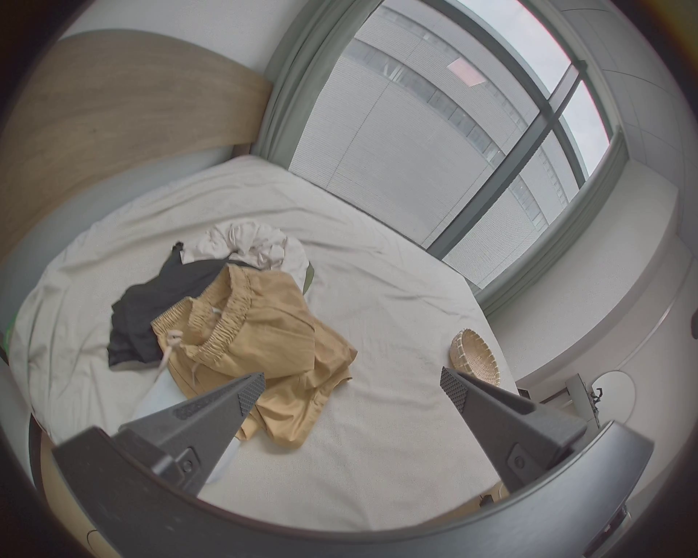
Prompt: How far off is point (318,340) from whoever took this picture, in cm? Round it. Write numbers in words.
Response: Thirty-five centimetres.

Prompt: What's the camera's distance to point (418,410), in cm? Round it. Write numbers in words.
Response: Forty-one centimetres.

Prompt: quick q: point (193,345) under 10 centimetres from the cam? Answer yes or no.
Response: No.

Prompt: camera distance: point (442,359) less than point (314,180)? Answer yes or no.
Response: Yes.

